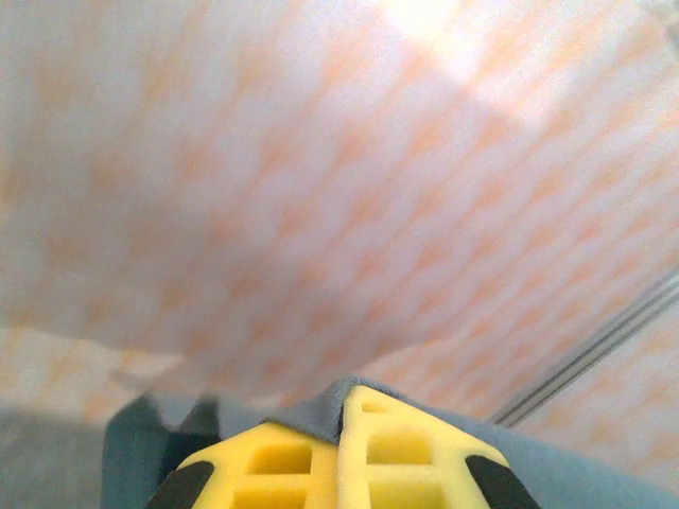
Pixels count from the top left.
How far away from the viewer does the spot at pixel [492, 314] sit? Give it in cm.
74.6 centimeters
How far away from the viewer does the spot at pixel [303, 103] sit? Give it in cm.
46.2 centimeters
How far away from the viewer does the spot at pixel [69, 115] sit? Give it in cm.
41.7 centimeters
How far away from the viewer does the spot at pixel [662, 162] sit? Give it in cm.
62.8 centimeters
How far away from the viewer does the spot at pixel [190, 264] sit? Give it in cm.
54.7 centimeters
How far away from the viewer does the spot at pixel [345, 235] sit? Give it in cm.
57.7 centimeters
